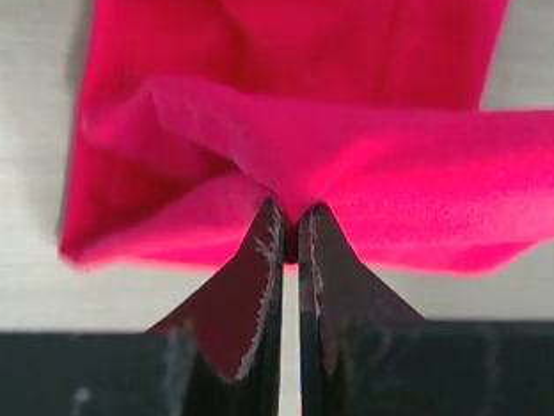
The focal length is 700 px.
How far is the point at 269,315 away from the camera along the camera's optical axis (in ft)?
0.28

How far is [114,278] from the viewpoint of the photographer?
1.130 ft

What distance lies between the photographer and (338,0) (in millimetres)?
319

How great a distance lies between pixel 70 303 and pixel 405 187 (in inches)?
8.49

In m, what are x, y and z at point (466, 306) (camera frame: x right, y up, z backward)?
(0.126, -0.065, -0.468)

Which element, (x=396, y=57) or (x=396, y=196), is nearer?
(x=396, y=196)

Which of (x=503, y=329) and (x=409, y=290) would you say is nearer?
(x=503, y=329)

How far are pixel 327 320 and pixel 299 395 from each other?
0.04 m

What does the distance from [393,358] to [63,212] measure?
30.1 centimetres

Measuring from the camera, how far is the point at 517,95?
0.40 meters

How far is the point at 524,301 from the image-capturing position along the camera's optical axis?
1.618 ft

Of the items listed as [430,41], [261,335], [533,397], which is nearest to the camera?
[533,397]

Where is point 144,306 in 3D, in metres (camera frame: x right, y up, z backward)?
(-0.066, -0.048, -0.359)

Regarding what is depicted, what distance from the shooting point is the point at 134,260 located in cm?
34.4

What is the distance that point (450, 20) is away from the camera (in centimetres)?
35.0

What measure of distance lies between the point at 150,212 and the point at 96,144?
0.04m

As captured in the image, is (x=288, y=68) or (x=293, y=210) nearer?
(x=293, y=210)

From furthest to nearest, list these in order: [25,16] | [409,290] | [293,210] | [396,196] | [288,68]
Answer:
[409,290]
[288,68]
[25,16]
[396,196]
[293,210]

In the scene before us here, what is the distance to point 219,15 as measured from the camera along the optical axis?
0.988 feet

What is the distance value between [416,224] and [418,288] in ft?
0.89

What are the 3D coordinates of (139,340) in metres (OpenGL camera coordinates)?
(-0.007, -0.006, -0.035)

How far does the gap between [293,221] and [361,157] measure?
4.7cm

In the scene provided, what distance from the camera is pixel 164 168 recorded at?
1.004ft
